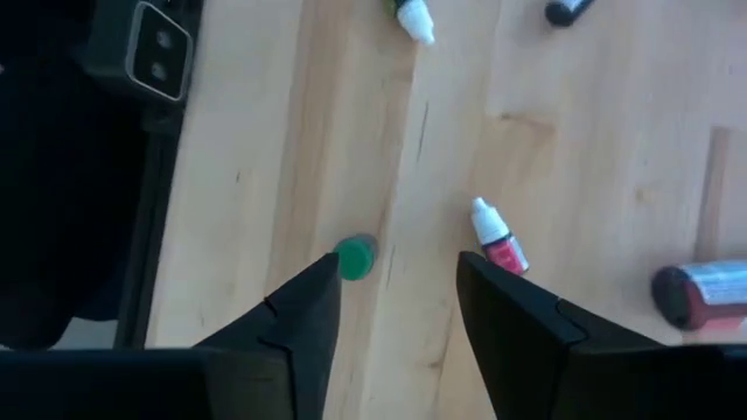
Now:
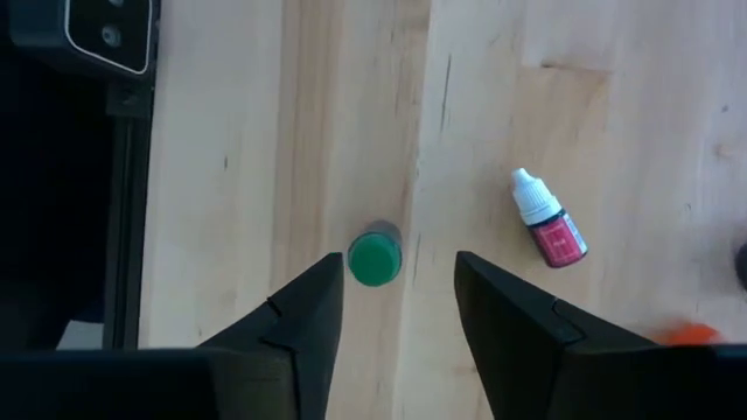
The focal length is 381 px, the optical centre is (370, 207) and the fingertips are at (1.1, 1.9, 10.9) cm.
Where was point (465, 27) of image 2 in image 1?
[441, 81]
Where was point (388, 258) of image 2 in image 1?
[363, 257]
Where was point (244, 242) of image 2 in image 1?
[247, 244]
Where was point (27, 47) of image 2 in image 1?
[95, 76]
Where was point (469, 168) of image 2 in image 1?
[438, 195]
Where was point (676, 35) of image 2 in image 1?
[608, 101]
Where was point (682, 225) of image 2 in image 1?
[609, 254]
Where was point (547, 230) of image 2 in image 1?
[497, 249]
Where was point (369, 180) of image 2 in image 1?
[355, 199]
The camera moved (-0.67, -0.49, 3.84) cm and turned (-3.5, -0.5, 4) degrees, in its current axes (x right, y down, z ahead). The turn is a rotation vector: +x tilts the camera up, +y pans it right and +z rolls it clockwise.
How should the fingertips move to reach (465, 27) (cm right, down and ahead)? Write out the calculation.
In image 1: (441, 81)
Lens distortion: small
With the camera's turn undone = (441, 81) rotated by (3.5, 0.5, -4) degrees = (436, 49)
Parallax in x = 436 - 465 = -29 px
Pixels from centre = 436 - 370 = 66 px
Depth = (focal length * move right - pixels from centre * move ahead) / parallax = (381 * (-0.67) - 66 * 3.84) / (-29) = (-255.27 - 253.44) / (-29) = -508.71 / (-29) = 17.5 cm
Right of the camera = (x - centre x) * depth / focal length = (465 - 370) * 17.5 / 381 = 4.4 cm
Down from the camera = (y - centre y) * depth / focal length = (27 - 207) * 17.5 / 381 = -8.3 cm
Offset = (right, down, depth) - fingertips = (4.4, -8.3, 17.5) - (1.1, 1.9, 10.9) = (3.3, -10.2, 6.6) cm
Between the fingers? no
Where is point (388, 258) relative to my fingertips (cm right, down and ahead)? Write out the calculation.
In image 1: (363, 257)
Lens distortion: small
With the camera's turn undone = (363, 257) rotated by (3.5, 0.5, -4) degrees = (369, 234)
Parallax in y = 234 - 258 = -24 px
Pixels from centre = 234 - 207 = 27 px
Depth = (focal length * move down - pixels from centre * move ahead) / parallax = (381 * (-0.49) - 27 * 3.84) / (-24) = (-186.69 - 103.68) / (-24) = -290.37 / (-24) = 12.1 cm
Right of the camera = (x - centre x) * depth / focal length = (388 - 370) * 12.1 / 381 = 0.6 cm
Down from the camera = (y - centre y) * depth / focal length = (258 - 207) * 12.1 / 381 = 1.6 cm
Offset = (right, down, depth) - fingertips = (0.6, 1.6, 12.1) - (1.1, 1.9, 10.9) = (-0.5, -0.3, 1.2) cm
Between the fingers? maybe
